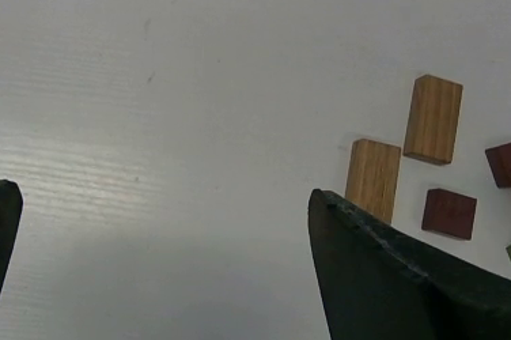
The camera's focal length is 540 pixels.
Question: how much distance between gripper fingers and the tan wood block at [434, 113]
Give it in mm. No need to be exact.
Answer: 292 millimeters

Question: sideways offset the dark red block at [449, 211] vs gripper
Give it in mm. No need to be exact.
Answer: 188 millimeters to the right

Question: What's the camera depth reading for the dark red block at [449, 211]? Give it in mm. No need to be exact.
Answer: 364 millimeters

